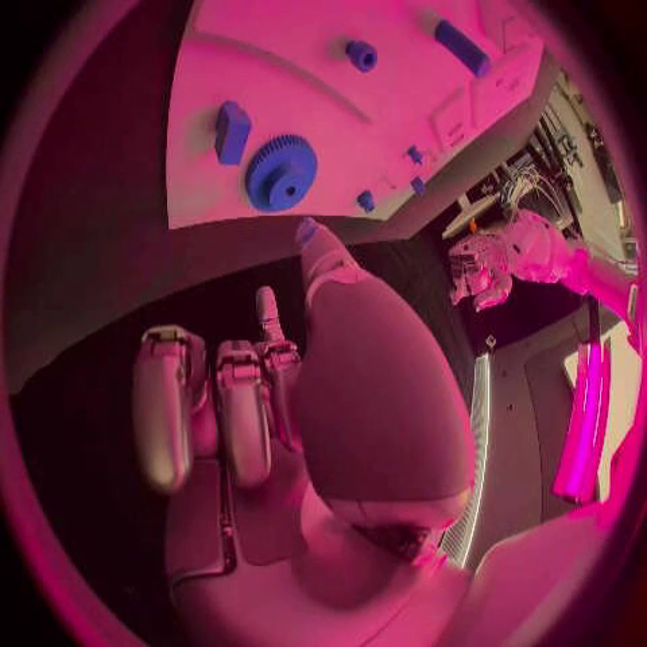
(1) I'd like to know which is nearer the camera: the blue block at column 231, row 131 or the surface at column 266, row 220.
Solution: blue block at column 231, row 131
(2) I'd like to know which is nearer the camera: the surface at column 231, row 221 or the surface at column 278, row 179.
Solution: surface at column 278, row 179
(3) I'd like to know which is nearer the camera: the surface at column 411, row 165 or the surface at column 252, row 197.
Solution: surface at column 252, row 197
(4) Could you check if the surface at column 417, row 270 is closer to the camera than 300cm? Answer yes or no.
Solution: Yes
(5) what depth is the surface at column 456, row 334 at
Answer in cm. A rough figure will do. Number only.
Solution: 170
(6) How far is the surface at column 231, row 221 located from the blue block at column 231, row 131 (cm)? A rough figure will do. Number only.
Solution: 11
